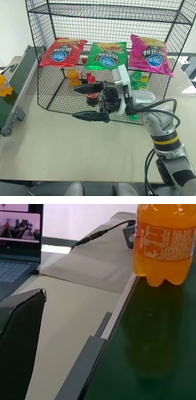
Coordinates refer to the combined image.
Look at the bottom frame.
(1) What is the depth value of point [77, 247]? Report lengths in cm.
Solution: That's 57.4 cm.
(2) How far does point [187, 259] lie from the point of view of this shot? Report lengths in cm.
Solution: The depth is 27.5 cm.
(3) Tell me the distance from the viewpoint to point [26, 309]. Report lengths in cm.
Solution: About 8.7 cm.
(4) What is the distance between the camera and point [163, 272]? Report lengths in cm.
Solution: That's 27.5 cm.
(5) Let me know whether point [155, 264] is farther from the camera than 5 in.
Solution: Yes.
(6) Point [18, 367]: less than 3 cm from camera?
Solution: No.
